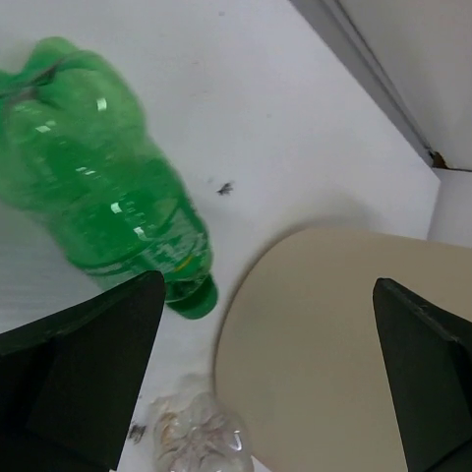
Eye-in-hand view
Along the direction of approach, how far does the green bottle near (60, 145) lie ahead of the tips? (Unit: cm) No need to be exact.
Answer: 2 cm.
Please report the left/right offset of the green bottle from the gripper. (Unit: cm) No need to be exact.
Answer: 6 cm left.
